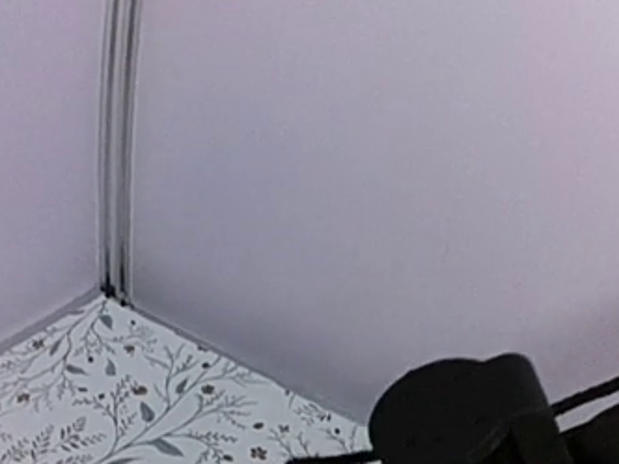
* **dist the surface at (569, 40) to the surface at (310, 334) (mm):** 425
* **depth diff the surface at (142, 107) - the surface at (550, 306) (mm):** 175
* **the surface at (569, 40) compared to the surface at (310, 334), nearer:** surface at (569, 40)
* **estimated depth of the surface at (295, 265) (mm):** 702
* **the surface at (211, 25) camera range (mm):** 661
* **the surface at (459, 69) depth from viewpoint (mm):** 547
